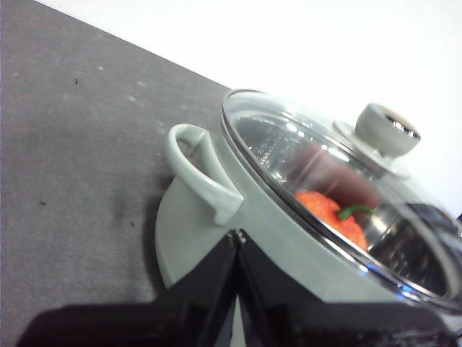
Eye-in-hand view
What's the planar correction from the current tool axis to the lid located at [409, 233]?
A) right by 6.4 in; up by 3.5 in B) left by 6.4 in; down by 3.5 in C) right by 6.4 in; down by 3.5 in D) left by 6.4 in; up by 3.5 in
C)
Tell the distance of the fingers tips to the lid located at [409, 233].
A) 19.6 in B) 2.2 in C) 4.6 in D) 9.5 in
D)
